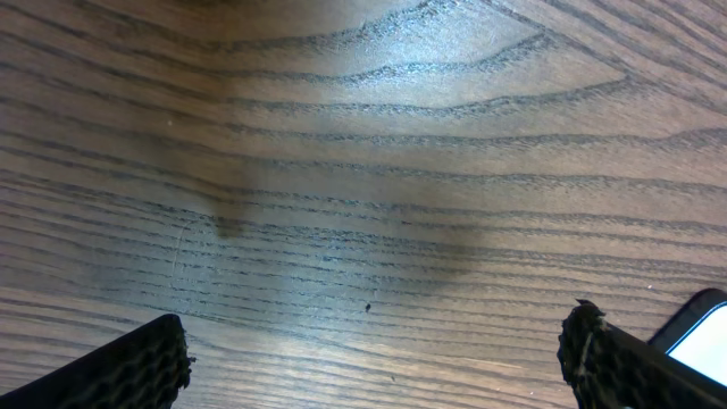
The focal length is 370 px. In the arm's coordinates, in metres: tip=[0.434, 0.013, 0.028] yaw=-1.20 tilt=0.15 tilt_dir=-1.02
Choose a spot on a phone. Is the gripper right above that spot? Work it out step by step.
Phone: at (690, 339)
Spot straight below the gripper: (347, 263)
Gap right in the picture ≈ 0.149 m
Gap up in the picture ≈ -0.047 m
Picture right, in the arm's axes = (cos(yaw), sin(yaw)) = (cos(-1.20), sin(-1.20)) = (0.362, -0.932)
Picture up, in the arm's axes = (-sin(yaw), cos(yaw)) = (0.932, 0.362)
Move = gap right × picture right + gap up × picture up = 0.149 × (0.362, -0.932) + (-0.047) × (0.932, 0.362) = (0.010, -0.156) m
Target = tip + move = (0.434, 0.013) + (0.010, -0.156) = (0.444, -0.143) m
Distance to move = √(0.010² + (-0.156)²) = 0.156 m
Lined up (within 0.02 m)? 0.156 ≥ 0.02, so no
